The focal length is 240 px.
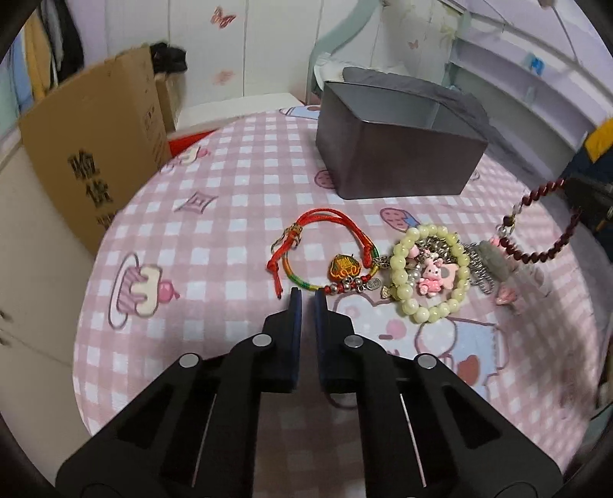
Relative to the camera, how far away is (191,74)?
895 millimetres

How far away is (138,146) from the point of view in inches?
19.75

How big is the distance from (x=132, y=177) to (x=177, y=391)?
74.4 centimetres

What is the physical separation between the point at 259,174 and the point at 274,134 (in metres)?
0.072

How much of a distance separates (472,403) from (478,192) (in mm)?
249

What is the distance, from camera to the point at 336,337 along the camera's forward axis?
0.271 ft

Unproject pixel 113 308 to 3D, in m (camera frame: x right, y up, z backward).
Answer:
(-0.120, -0.044, -0.104)

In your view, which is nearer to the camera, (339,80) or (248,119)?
(248,119)

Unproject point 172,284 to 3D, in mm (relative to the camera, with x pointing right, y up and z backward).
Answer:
(-80, -28, -121)

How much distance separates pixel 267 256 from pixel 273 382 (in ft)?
0.282

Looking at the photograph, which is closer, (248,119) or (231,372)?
(231,372)

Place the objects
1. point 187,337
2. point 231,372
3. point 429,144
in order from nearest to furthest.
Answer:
1. point 231,372
2. point 187,337
3. point 429,144

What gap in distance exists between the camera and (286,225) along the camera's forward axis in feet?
0.519

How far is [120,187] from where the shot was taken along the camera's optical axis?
1.829 feet

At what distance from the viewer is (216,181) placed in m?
0.179

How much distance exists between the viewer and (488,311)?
12.7 cm

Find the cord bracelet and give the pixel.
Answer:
(326, 253)

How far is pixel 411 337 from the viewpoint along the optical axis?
0.382 feet
